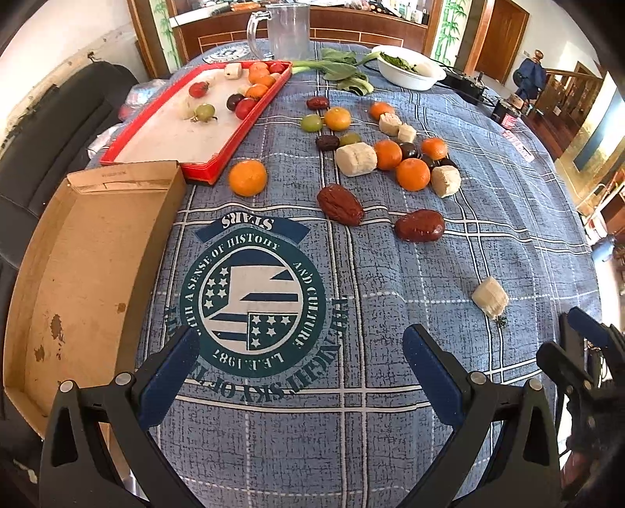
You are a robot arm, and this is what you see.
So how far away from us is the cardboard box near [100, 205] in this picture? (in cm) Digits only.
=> 21.6
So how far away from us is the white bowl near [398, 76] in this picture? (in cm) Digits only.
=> 31.5
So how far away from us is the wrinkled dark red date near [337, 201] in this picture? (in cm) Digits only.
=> 19.9
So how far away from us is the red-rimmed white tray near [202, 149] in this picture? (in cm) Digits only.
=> 25.6
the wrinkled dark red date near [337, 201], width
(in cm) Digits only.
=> 2.9
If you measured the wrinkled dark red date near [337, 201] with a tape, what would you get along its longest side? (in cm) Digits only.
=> 4.4
